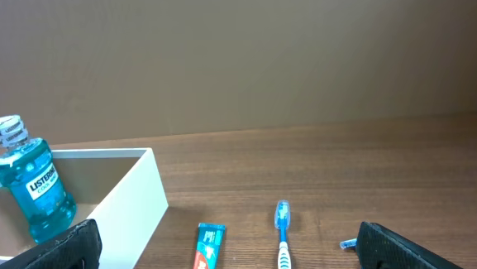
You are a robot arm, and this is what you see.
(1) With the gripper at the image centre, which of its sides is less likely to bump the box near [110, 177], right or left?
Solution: Right
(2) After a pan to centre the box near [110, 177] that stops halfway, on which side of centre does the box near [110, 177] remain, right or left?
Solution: Left
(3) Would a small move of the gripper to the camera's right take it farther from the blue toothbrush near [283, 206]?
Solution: No
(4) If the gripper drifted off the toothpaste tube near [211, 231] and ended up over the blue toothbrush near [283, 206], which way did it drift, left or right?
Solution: Right
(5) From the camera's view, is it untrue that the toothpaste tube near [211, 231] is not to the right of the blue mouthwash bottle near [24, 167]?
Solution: Yes
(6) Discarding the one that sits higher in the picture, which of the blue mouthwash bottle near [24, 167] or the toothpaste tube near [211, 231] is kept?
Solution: The toothpaste tube
